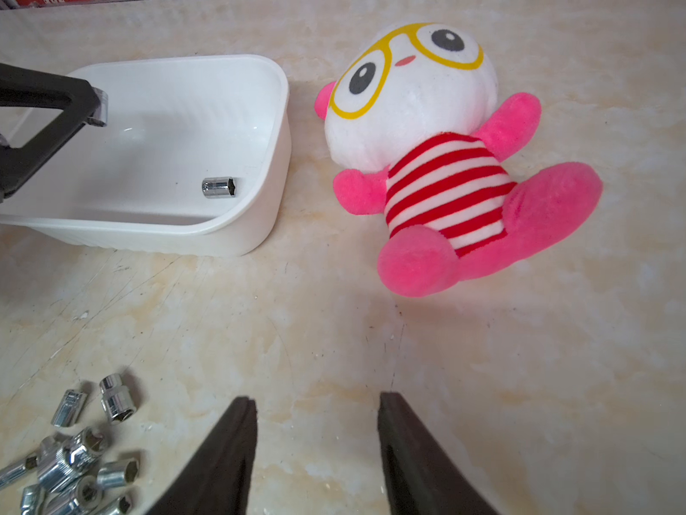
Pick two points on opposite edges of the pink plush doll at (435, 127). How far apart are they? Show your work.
True size ≈ 16.6 cm
Endpoints: (385, 34), (509, 265)
Size in the image = √((509 − 385)² + (265 − 34)²) = 262 px
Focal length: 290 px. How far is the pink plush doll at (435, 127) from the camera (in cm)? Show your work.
Depth = focal length × true size ÷ size in the image = 290 × 16.6 ÷ 262 = 18.4 cm
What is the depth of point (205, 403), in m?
0.20
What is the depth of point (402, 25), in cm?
20.2
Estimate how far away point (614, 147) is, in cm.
23.8
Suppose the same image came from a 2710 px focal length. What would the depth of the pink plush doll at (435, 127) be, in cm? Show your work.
Depth = focal length × true size ÷ size in the image = 2710 × 16.6 ÷ 262 = 171.7 cm
